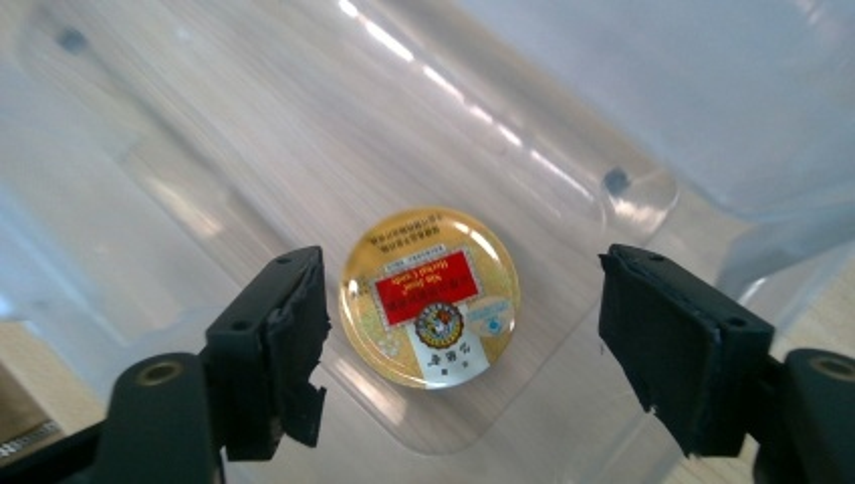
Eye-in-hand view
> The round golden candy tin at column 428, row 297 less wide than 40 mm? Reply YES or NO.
NO.
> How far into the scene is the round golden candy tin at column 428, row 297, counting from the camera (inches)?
6.6
